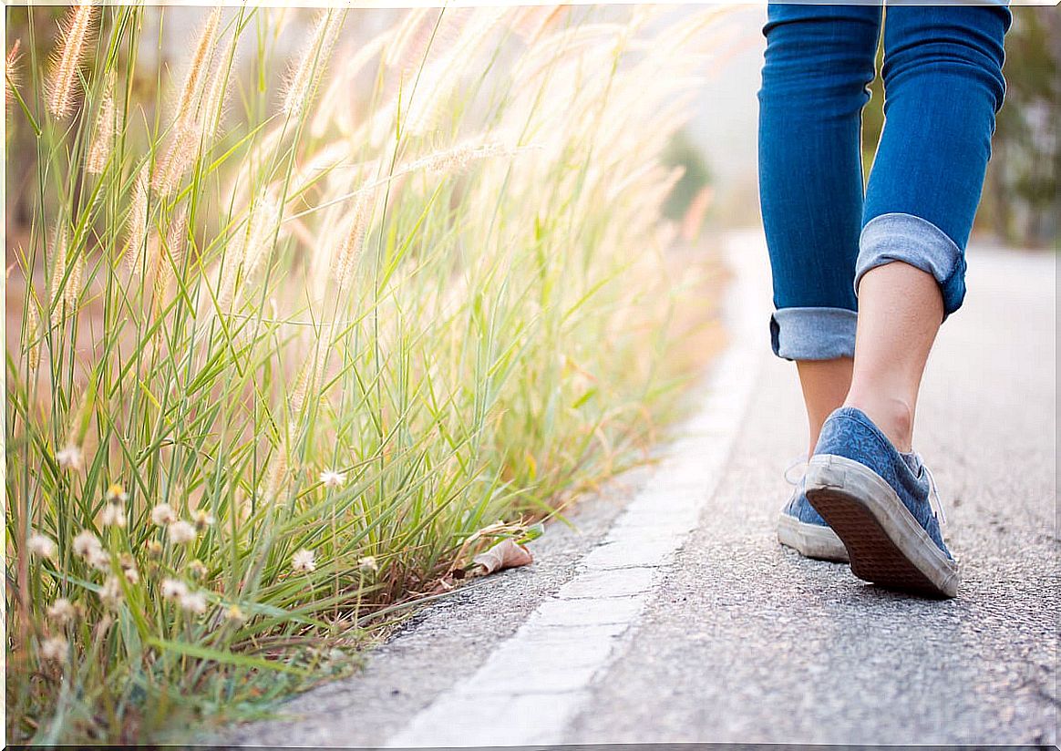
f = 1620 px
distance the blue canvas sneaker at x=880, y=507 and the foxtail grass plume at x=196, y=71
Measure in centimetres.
74.0 centimetres
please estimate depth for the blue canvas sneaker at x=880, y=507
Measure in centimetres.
147.3 centimetres
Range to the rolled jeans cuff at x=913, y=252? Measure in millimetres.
1520 millimetres
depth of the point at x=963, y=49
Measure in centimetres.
157.3 centimetres
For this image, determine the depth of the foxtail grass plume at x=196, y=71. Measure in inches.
58.2 inches
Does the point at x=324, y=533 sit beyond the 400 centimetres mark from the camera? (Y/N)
N
